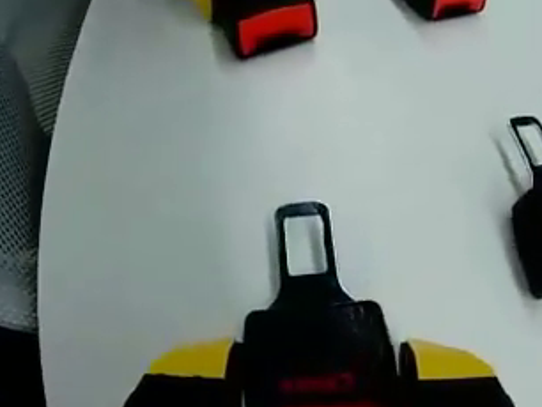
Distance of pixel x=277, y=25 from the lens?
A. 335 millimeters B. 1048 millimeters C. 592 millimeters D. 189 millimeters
D

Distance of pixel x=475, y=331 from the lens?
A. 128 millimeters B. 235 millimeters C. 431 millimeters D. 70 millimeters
A

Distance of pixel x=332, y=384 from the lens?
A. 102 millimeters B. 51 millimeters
A

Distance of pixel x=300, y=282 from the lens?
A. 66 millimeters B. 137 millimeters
B

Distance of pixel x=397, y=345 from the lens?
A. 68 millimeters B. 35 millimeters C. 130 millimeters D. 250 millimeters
C

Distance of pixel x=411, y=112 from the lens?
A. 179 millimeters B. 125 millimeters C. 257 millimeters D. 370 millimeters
A

